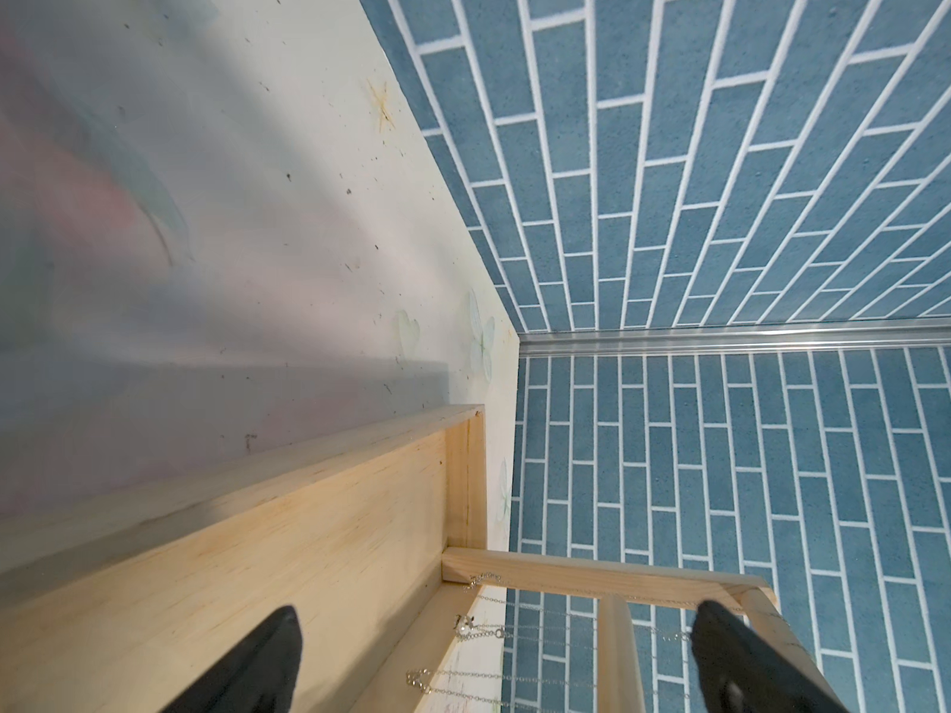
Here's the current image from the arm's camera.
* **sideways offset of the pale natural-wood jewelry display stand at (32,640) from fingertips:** 105 mm to the left
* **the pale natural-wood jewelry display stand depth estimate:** 89 mm
